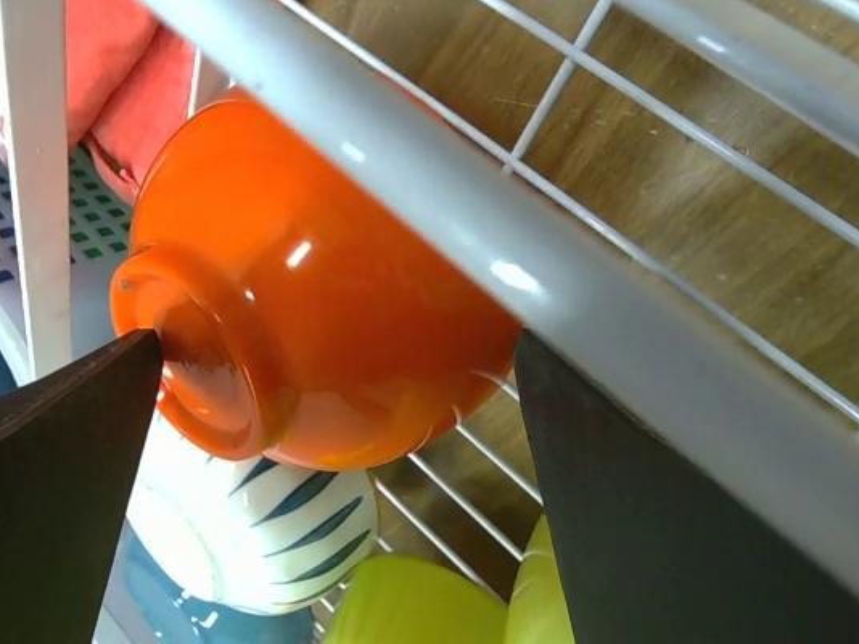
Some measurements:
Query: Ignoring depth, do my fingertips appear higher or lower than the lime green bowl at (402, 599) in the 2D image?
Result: higher
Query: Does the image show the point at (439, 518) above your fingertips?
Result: no
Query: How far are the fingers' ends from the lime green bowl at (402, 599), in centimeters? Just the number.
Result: 10.9
